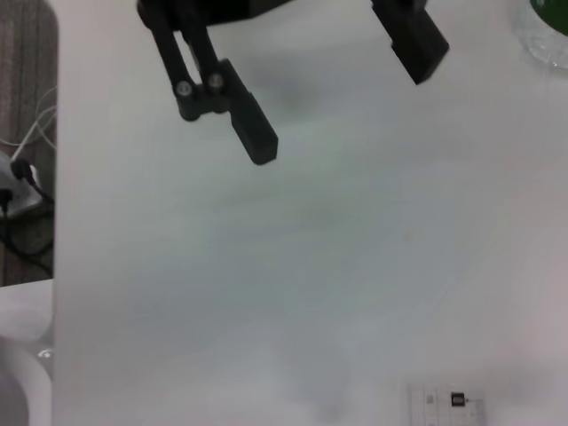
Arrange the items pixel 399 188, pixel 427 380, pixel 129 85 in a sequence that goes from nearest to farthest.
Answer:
pixel 427 380, pixel 399 188, pixel 129 85

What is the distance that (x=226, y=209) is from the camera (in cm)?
25.7

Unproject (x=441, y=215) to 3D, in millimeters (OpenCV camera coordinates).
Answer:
(69, 1, 246)

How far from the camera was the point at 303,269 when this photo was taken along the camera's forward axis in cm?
24.3

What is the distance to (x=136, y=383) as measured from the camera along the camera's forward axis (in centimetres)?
23.2

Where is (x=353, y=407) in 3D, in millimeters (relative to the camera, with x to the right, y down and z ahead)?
(26, 79, 221)

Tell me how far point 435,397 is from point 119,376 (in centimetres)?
13.3

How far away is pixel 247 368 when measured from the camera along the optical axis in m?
0.230

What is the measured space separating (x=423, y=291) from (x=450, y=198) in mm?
46

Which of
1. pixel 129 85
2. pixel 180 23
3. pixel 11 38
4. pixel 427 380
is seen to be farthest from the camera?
pixel 11 38

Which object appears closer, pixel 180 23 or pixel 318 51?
pixel 180 23

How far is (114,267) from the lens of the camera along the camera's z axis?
0.826 feet

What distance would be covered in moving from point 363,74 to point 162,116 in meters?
0.105

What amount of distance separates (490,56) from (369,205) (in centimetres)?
10.2

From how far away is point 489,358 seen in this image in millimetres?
223

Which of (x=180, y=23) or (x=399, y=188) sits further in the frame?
(x=399, y=188)

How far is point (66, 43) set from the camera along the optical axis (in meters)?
0.300

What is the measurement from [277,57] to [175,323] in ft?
0.477

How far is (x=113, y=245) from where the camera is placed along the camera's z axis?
256mm

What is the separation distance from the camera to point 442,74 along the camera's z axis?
27.2 centimetres

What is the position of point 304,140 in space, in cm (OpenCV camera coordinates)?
(0.7, -3.6, 26.6)

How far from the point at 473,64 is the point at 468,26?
0.077ft

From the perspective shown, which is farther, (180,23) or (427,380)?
(427,380)
